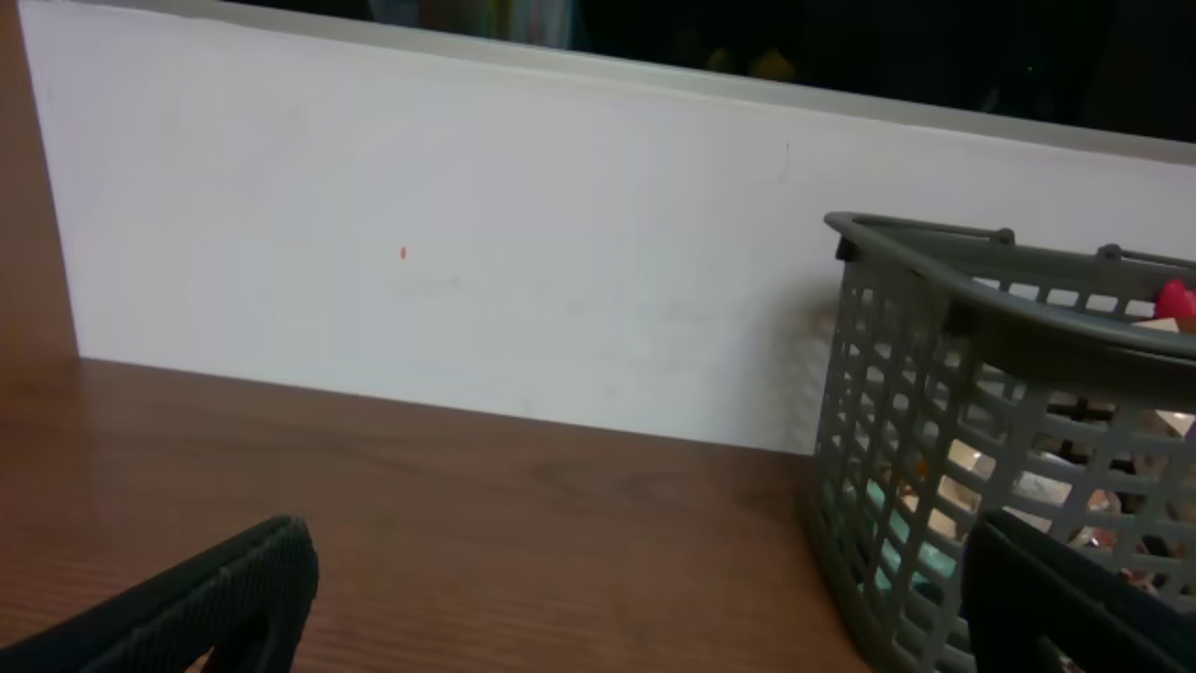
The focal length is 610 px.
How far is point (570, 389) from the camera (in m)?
0.669
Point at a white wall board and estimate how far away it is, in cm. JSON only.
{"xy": [604, 298], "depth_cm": 63.2}
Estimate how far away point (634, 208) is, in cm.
60.0
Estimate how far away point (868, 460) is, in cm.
41.6
